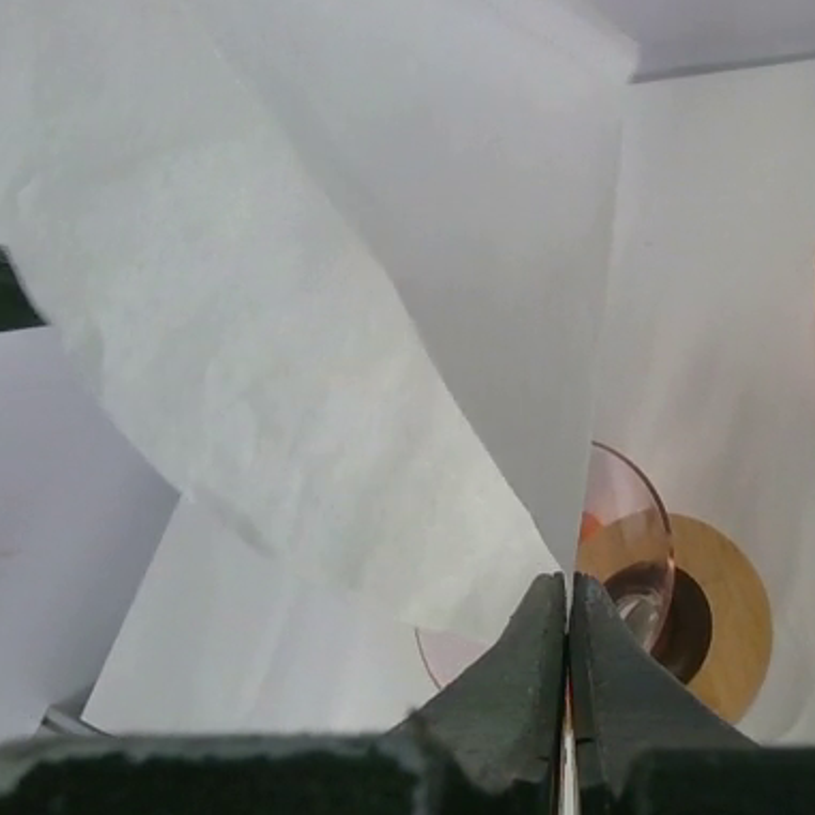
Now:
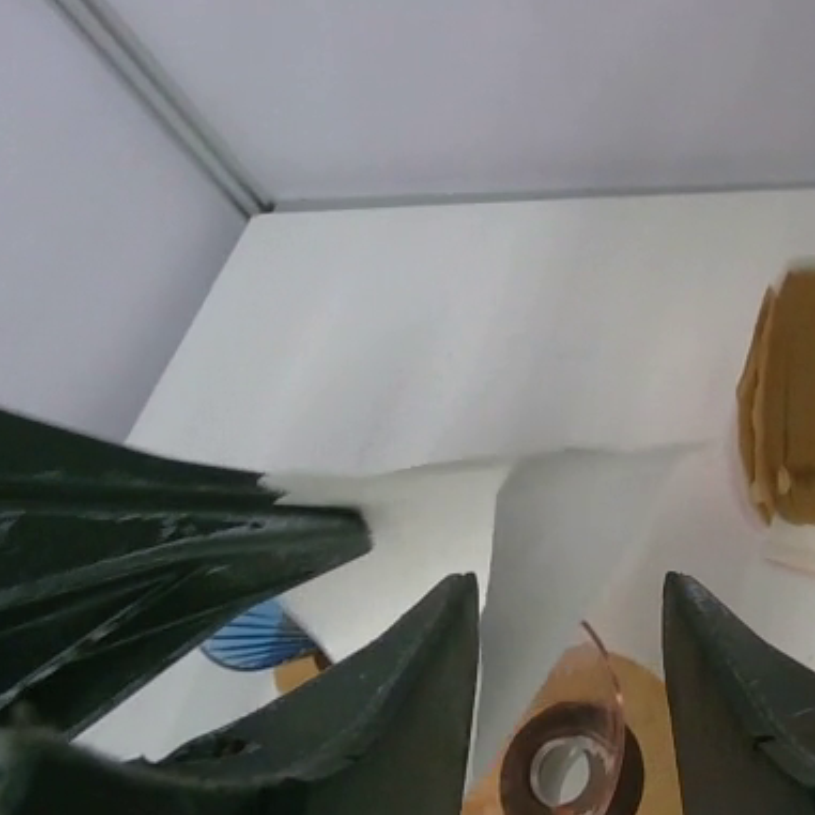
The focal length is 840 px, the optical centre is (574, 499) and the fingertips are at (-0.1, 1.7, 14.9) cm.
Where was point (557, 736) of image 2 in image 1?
[631, 592]
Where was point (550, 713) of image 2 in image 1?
[623, 574]
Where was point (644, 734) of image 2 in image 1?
[712, 591]
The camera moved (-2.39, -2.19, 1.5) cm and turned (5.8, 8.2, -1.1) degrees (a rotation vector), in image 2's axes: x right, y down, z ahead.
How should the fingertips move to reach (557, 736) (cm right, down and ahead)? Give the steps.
In image 1: (631, 592)
Lens distortion: small
With the camera's turn undone = (631, 592) rotated by (-5.8, -8.2, 1.1) degrees = (508, 680)
Shift in y = 680 - 736 = -56 px
Pixels from centre = 680 - 499 = 181 px
Depth = (focal length · move down - pixels from centre · move ahead) / shift = (840 · (-2.19) - 181 · 1.5) / (-56) = (-1839.6 - 271.5) / (-56) = -2111.1 / (-56) = 37.7 cm
Right of the camera = (x - centre x) · depth / focal length = (557 - 574) · 37.7 / 840 = -0.8 cm
Down from the camera = (y - centre y) · depth / focal length = (736 - 499) · 37.7 / 840 = 10.6 cm
From the fingertips = (right, down, depth) - fingertips = (-0.8, 10.6, 37.7) - (-0.1, 1.7, 14.9) = (-0.7, 8.9, 22.8) cm
Is that point where the fingertips would close? no
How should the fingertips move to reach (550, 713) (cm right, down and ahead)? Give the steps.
In image 1: (623, 574)
Lens distortion: small
With the camera's turn undone = (623, 574) rotated by (-5.8, -8.2, 1.1) degrees = (500, 661)
Shift in y = 661 - 713 = -52 px
Pixels from centre = 661 - 499 = 162 px
Depth = (focal length · move down - pixels from centre · move ahead) / shift = (840 · (-2.19) - 162 · 1.5) / (-52) = (-1839.6 - 243) / (-52) = -2082.6 / (-52) = 40.0 cm
Right of the camera = (x - centre x) · depth / focal length = (550 - 574) · 40.0 / 840 = -1.1 cm
Down from the camera = (y - centre y) · depth / focal length = (713 - 499) · 40.0 / 840 = 10.2 cm
From the fingertips = (right, down, depth) - fingertips = (-1.1, 10.2, 40.0) - (-0.1, 1.7, 14.9) = (-1.0, 8.5, 25.1) cm
Is that point where the fingertips would close? no
